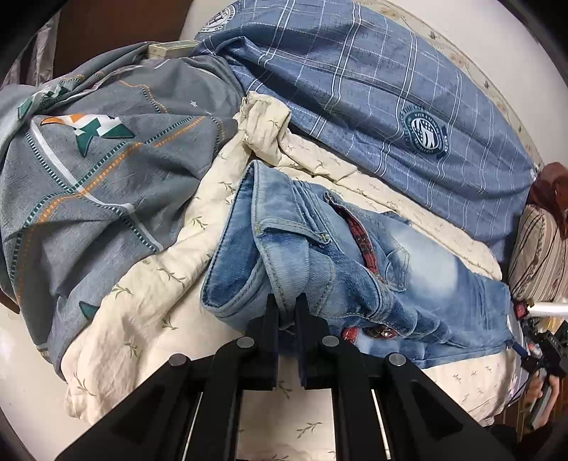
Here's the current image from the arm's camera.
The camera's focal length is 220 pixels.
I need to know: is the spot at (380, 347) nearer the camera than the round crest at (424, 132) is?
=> yes
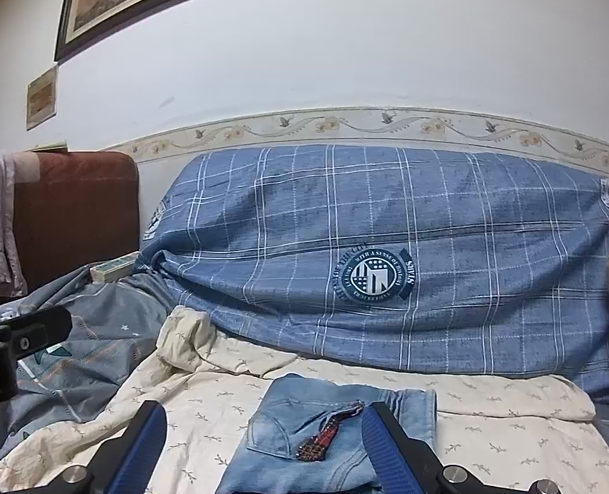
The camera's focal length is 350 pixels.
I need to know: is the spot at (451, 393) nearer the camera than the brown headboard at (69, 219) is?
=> yes
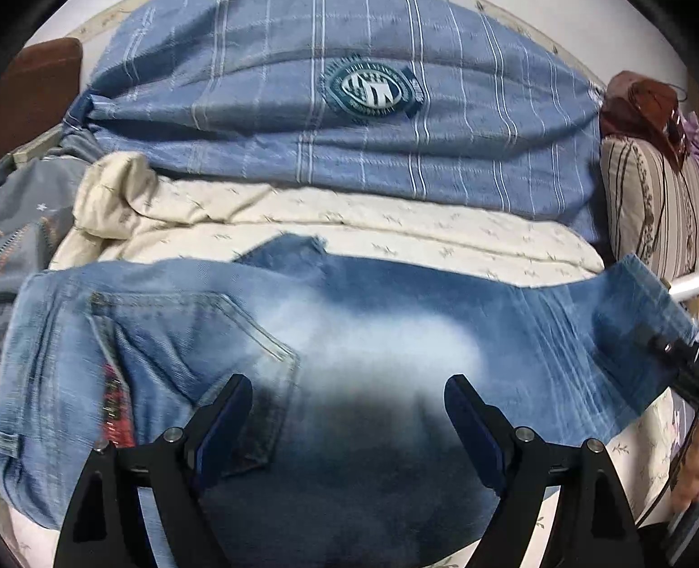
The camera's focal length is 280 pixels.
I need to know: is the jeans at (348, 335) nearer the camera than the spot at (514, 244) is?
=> yes
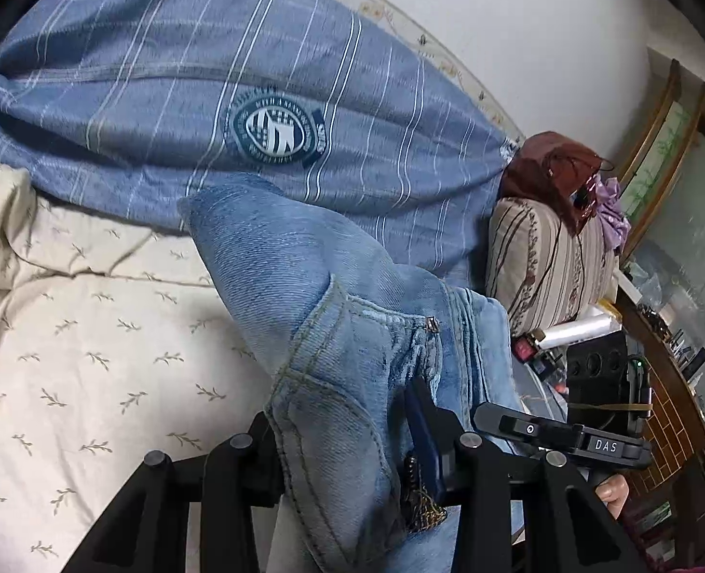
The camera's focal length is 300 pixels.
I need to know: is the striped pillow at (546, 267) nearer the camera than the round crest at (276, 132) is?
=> no
